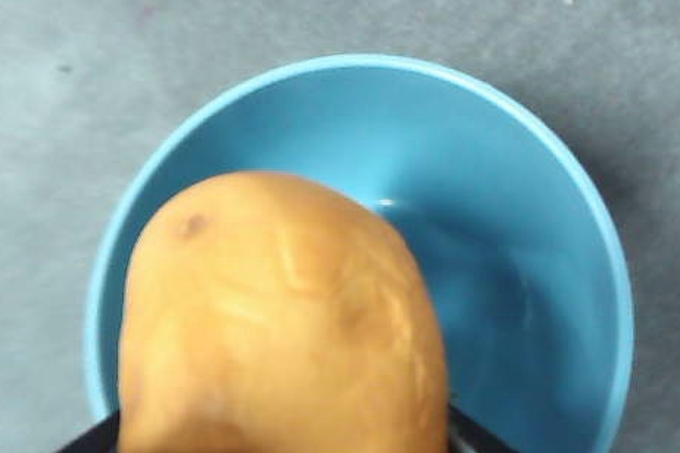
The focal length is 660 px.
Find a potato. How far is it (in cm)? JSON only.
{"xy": [283, 384], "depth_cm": 8.8}
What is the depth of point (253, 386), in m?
0.09
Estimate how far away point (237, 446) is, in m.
0.09
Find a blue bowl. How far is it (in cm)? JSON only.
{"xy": [502, 219], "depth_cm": 16.6}
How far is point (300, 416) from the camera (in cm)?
8.8
